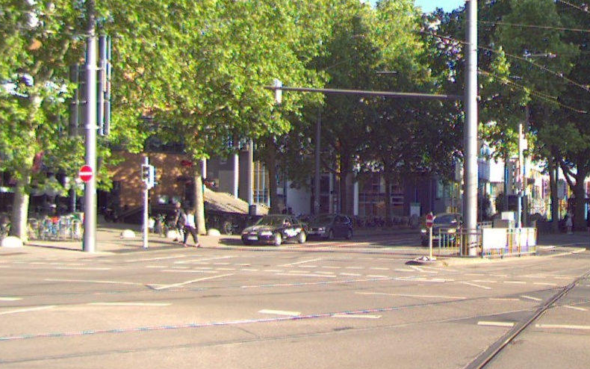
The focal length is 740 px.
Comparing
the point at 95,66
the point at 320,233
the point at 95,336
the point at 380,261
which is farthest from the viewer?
the point at 320,233

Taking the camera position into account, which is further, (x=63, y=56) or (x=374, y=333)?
(x=63, y=56)

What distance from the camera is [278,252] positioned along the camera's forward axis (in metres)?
29.8

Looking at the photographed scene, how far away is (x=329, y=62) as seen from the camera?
148ft

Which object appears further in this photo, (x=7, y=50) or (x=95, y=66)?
(x=7, y=50)

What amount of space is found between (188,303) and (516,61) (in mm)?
27455

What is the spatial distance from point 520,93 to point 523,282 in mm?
18929

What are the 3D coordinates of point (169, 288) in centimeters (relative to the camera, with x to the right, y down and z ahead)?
(-242, 199, 1494)

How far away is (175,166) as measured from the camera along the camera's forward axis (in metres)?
75.1

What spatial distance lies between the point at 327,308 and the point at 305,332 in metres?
2.37

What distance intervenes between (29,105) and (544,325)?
86.5 ft

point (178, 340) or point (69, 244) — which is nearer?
point (178, 340)

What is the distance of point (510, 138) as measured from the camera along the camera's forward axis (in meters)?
32.9

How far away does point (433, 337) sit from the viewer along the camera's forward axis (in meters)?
8.98

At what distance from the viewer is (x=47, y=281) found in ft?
53.5

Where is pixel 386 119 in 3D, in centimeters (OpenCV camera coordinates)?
(733, -495, 5773)

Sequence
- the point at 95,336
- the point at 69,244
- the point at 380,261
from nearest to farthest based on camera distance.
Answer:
1. the point at 95,336
2. the point at 380,261
3. the point at 69,244

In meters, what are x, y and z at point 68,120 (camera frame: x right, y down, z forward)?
(-8.37, -2.28, 29.31)

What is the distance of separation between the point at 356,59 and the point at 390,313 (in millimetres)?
43179

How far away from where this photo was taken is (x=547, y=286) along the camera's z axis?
49.7ft

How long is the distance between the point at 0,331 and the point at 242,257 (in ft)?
52.7

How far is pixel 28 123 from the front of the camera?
31.5 m

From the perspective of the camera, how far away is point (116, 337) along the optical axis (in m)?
9.23
